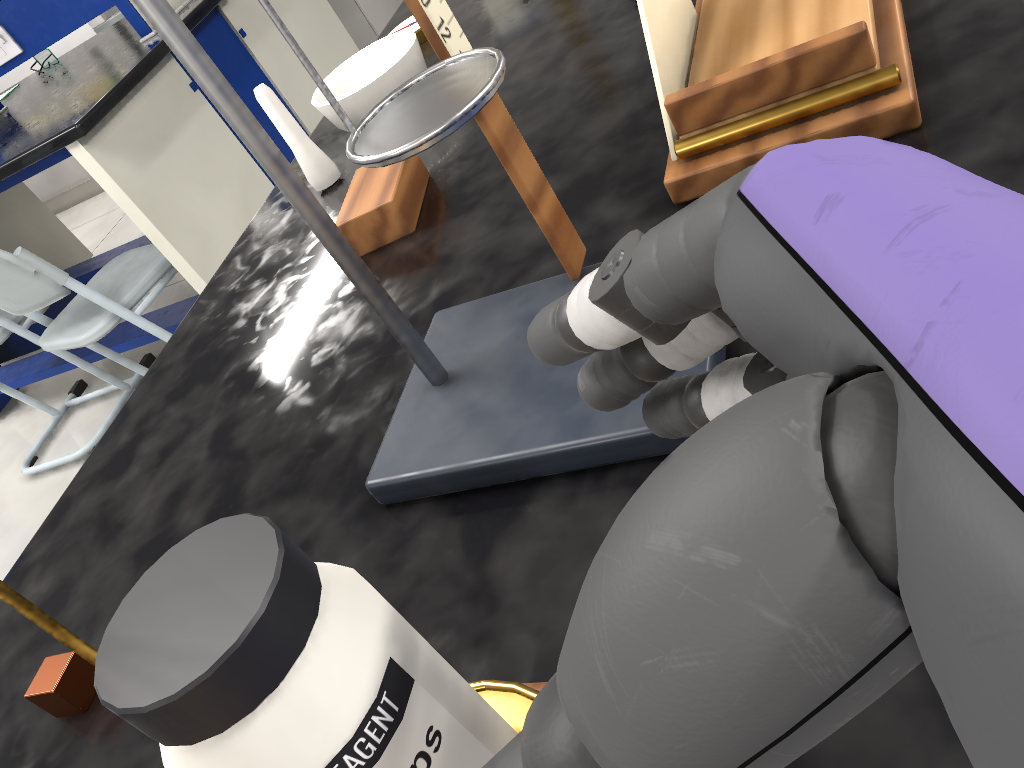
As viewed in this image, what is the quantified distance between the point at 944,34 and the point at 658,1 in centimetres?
18.3

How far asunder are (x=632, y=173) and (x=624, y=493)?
0.970ft

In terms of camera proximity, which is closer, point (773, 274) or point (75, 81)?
point (773, 274)

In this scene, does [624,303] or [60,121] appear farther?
[60,121]

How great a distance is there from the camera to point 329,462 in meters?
0.579

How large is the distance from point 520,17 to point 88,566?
73.3 cm

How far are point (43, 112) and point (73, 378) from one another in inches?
53.27

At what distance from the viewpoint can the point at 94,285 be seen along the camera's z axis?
8.894ft

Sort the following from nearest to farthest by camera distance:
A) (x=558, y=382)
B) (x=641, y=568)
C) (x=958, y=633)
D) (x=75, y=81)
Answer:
(x=958, y=633) < (x=641, y=568) < (x=558, y=382) < (x=75, y=81)

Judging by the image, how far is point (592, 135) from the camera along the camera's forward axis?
0.724 meters

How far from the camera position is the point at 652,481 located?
0.093 metres

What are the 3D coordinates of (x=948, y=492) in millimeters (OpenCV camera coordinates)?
(32, 8, 66)

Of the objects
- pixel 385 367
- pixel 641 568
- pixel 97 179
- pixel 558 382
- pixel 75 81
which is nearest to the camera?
pixel 641 568

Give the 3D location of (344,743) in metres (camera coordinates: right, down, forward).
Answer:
(-0.042, 0.090, 0.229)

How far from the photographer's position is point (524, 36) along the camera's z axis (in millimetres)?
979

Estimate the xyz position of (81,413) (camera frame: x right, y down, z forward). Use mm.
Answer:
(-1581, 108, 3378)

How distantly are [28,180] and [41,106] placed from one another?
3.656 meters

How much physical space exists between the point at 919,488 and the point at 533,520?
38.6 cm

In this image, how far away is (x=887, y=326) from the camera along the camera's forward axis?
0.083 m

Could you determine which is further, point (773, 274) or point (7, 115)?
point (7, 115)

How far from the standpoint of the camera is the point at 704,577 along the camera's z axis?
83 mm

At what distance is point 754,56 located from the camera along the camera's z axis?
1.978ft

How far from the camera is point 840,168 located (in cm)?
10.7
